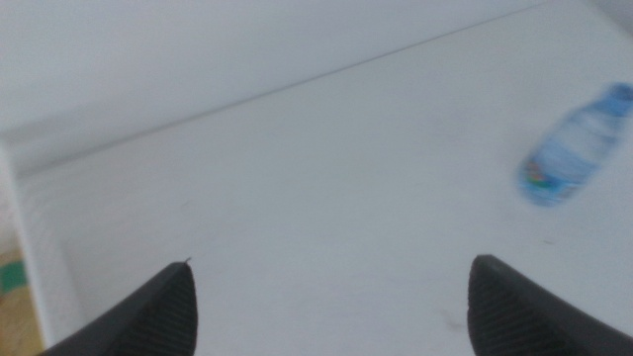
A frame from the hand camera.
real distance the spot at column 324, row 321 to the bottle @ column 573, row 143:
29.8 cm
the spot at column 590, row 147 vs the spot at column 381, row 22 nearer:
the spot at column 590, row 147
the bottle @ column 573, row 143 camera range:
43.5 cm
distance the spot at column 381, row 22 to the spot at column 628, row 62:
37.4 cm
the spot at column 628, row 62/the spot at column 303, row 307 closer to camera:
the spot at column 303, row 307
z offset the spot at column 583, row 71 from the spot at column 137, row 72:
15.2 cm
